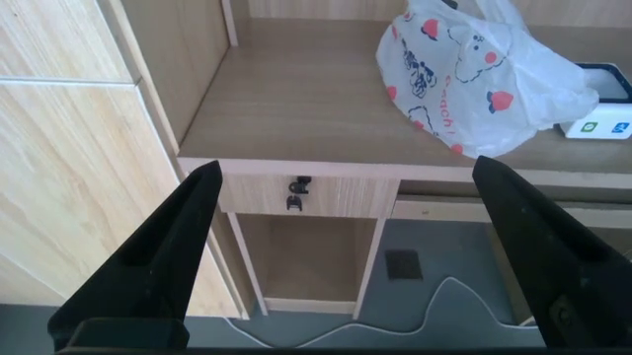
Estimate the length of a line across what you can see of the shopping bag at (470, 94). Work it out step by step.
True span ≈ 16.1 cm
Endpoints: (438, 137), (525, 24)
Apparent span = √((525 - 438)² + (137 - 24)²) = 143 px
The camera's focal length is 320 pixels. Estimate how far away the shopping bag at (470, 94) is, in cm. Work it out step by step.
Depth = focal length × true span / apparent span = 320 × 16.1 / 143 = 36.0 cm
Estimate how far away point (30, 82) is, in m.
0.377
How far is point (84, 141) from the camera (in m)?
0.441
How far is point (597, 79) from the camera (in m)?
0.486
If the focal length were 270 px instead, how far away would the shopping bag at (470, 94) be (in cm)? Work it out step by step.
Depth = focal length × true span / apparent span = 270 × 16.1 / 143 = 30.4 cm
